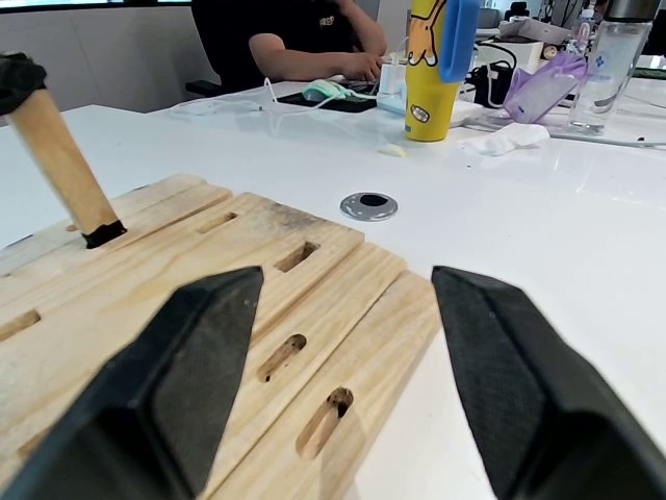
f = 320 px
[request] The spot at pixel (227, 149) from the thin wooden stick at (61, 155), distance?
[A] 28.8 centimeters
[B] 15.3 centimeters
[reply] [A]
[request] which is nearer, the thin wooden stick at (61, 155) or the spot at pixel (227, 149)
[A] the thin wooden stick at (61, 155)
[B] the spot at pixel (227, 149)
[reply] [A]
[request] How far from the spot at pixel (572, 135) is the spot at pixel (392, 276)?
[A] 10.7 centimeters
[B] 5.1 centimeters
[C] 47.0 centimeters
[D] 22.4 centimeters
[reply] [C]
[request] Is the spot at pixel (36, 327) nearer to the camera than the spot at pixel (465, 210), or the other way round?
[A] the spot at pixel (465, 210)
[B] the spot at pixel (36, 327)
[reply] [B]
